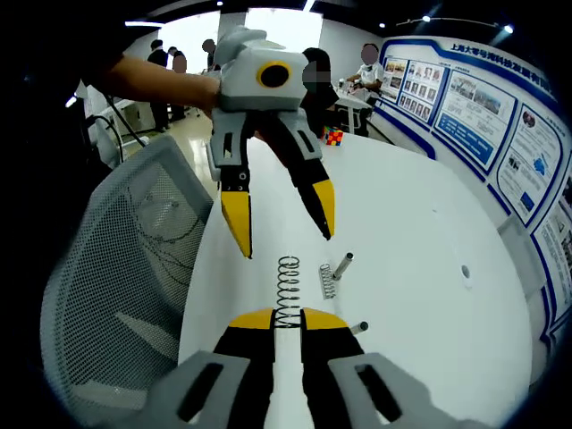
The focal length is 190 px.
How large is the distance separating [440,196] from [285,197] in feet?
1.908

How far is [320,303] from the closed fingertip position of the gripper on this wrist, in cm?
13.7

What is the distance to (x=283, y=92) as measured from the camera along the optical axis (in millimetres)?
137

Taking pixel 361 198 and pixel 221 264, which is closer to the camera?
pixel 221 264

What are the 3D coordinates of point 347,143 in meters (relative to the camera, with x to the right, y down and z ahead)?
(0.222, -0.297, 0.659)

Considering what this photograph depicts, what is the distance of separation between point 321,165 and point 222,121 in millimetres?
96

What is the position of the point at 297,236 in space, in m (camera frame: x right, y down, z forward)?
(0.013, 0.027, 0.323)

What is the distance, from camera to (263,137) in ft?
0.619

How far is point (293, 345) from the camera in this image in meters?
0.200

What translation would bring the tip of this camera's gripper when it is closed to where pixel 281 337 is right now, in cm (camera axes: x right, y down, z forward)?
(-1.5, 8.6, 8.1)

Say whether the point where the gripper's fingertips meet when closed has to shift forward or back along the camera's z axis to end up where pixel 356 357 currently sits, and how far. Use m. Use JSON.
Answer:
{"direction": "back", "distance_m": 0.074}

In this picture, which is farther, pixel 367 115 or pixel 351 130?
pixel 367 115

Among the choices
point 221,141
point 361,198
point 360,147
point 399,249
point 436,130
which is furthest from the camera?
point 436,130

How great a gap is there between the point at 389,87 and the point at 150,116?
473.0 cm

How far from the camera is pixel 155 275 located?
0.748ft

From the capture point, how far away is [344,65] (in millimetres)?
3121

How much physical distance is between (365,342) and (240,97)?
1.044 ft

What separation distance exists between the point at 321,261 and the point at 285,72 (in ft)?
0.856

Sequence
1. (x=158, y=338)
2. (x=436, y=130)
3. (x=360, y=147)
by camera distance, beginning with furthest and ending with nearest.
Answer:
1. (x=436, y=130)
2. (x=360, y=147)
3. (x=158, y=338)

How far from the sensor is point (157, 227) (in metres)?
0.250

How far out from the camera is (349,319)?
231mm

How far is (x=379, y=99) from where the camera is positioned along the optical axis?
3.250 meters

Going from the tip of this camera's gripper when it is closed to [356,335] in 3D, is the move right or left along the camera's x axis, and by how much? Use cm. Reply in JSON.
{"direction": "right", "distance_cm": 8.8}

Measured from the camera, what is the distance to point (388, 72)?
2.690 meters

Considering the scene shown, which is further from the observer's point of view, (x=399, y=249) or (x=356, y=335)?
(x=399, y=249)

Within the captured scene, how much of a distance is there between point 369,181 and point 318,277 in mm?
338

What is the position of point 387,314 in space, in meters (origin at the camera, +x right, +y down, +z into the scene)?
(0.152, 0.145, 0.238)
